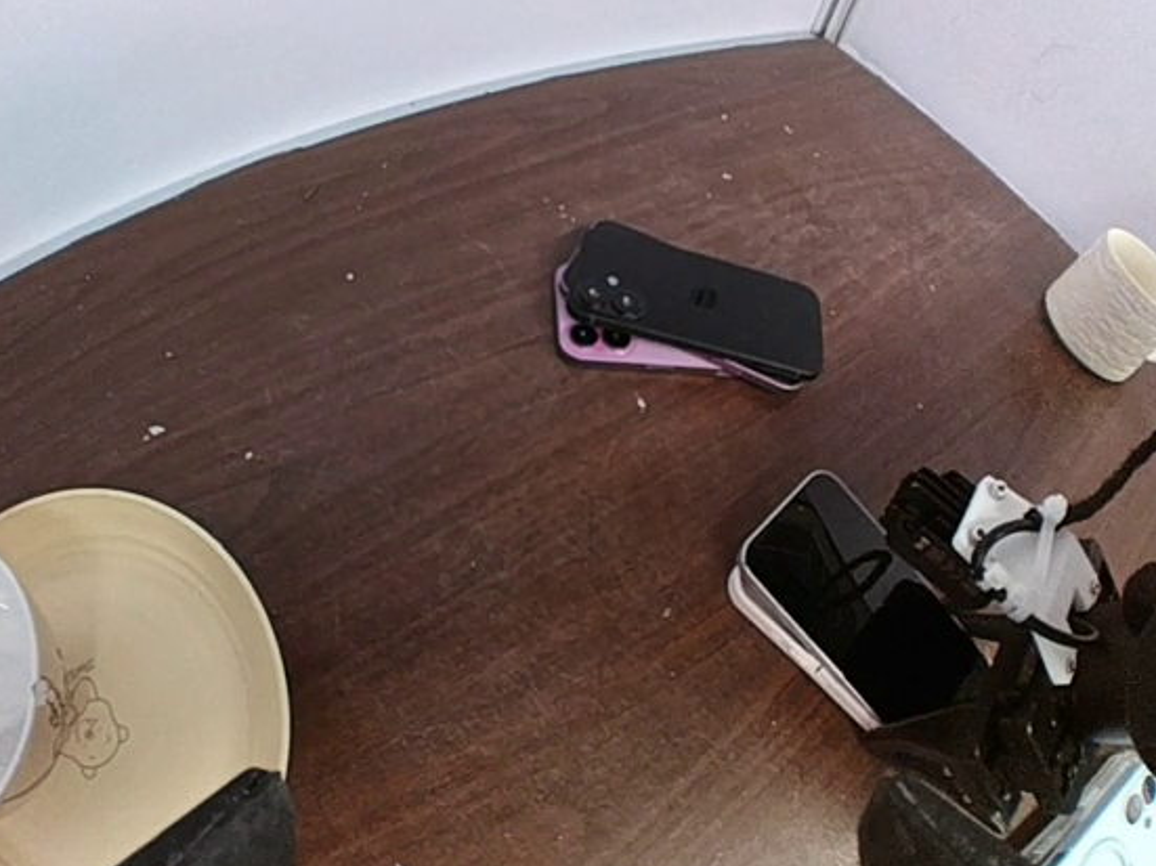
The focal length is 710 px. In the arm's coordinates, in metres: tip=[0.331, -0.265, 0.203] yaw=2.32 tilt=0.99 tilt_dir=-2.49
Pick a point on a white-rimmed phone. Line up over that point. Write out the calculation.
White-rimmed phone: at (821, 583)
Going straight down, the gripper lands at: (505, 841)
Offset right in the image ≈ 0.138 m
Offset up in the image ≈ 0.110 m
Image right, in the arm's axes = (cos(yaw), sin(yaw)) = (cos(2.32), sin(2.32)) = (-0.681, 0.732)
Image up, in the arm's axes = (-sin(yaw), cos(yaw)) = (-0.732, -0.681)
Move = offset right × image right + offset up × image up = 0.138 × (-0.681, 0.732) + 0.110 × (-0.732, -0.681) = (-0.174, 0.026) m
New position = tip + move = (0.331, -0.265) + (-0.174, 0.026) = (0.157, -0.239) m
Length of the move = √((-0.174)² + 0.026²) = 0.176 m
Lined up before moving (within 0.02 m)? 0.176 ≥ 0.02, so no
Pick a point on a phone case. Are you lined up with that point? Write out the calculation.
Phone case: at (634, 284)
Going straight down, the gripper lands at: (505, 841)
Offset right in the image ≈ 0.054 m
Offset up in the image ≈ 0.277 m
Image right, in the arm's axes = (cos(yaw), sin(yaw)) = (cos(2.32), sin(2.32)) = (-0.681, 0.732)
Image up, in the arm's axes = (-sin(yaw), cos(yaw)) = (-0.732, -0.681)
Move = offset right × image right + offset up × image up = 0.054 × (-0.681, 0.732) + 0.277 × (-0.732, -0.681) = (-0.240, -0.149) m
New position = tip + move = (0.331, -0.265) + (-0.240, -0.149) = (0.091, -0.414) m
Length of the move = √((-0.240)² + (-0.149)²) = 0.282 m
Lined up (within 0.02 m)? 0.282 ≥ 0.02, so no
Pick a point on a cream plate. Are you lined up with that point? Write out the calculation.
Cream plate: at (173, 693)
Going straight down, the gripper lands at: (505, 841)
Offset right in the image ≈ -0.144 m
Offset up in the image ≈ 0.045 m
Image right, in the arm's axes = (cos(yaw), sin(yaw)) = (cos(2.32), sin(2.32)) = (-0.681, 0.732)
Image up, in the arm's axes = (-sin(yaw), cos(yaw)) = (-0.732, -0.681)
Move = offset right × image right + offset up × image up = -0.144 × (-0.681, 0.732) + 0.045 × (-0.732, -0.681) = (0.065, -0.136) m
New position = tip + move = (0.331, -0.265) + (0.065, -0.136) = (0.396, -0.401) m
Length of the move = √(0.065² + (-0.136)²) = 0.151 m
Lined up (within 0.02 m)? 0.151 ≥ 0.02, so no
